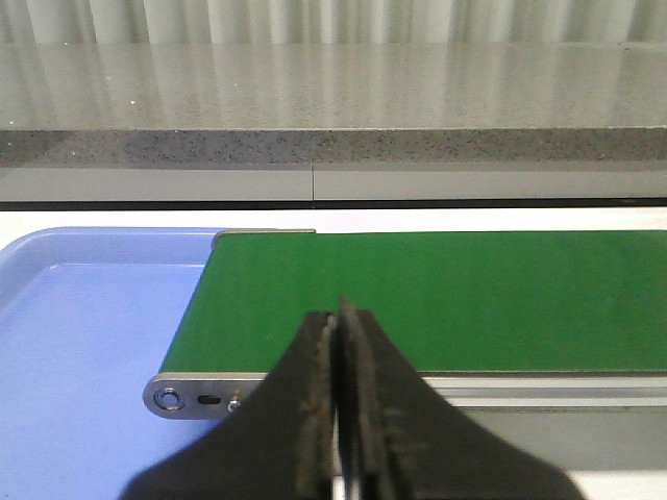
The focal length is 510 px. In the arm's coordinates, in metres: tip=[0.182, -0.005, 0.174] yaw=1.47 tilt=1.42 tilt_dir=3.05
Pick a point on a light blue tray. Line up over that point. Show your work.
Light blue tray: at (83, 344)
Spot straight below the gripper: below the image
Gap right in the image: about -0.185 m
Gap up in the image: about 0.206 m
Image right, in the arm's axes = (cos(yaw), sin(yaw)) = (cos(1.47), sin(1.47)) = (0.101, 0.995)
Image up, in the arm's axes = (-sin(yaw), cos(yaw)) = (-0.995, 0.101)
Move = gap right * image right + gap up * image up = -0.185 * (0.101, 0.995) + 0.206 * (-0.995, 0.101) = (-0.224, -0.163) m
New position = tip + move = (0.182, -0.005) + (-0.224, -0.163) = (-0.042, -0.168) m
Length of the move = sqrt((-0.224)^2 + (-0.163)^2) = 0.277 m
Lined up already (within 0.02 m)? 0.277 >= 0.02, so no
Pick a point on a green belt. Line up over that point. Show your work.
Green belt: at (437, 301)
Spot straight below the gripper: below the image
Gap right in the image: about 0.062 m
Gap up in the image: about 0.164 m
Image right, in the arm's axes = (cos(yaw), sin(yaw)) = (cos(1.47), sin(1.47)) = (0.101, 0.995)
Image up, in the arm's axes = (-sin(yaw), cos(yaw)) = (-0.995, 0.101)
Move = gap right * image right + gap up * image up = 0.062 * (0.101, 0.995) + 0.164 * (-0.995, 0.101) = (-0.157, 0.078) m
New position = tip + move = (0.182, -0.005) + (-0.157, 0.078) = (0.025, 0.073) m
Length of the move = sqrt((-0.157)^2 + 0.078^2) = 0.175 m
Lined up already (within 0.02 m)? 0.175 >= 0.02, so no
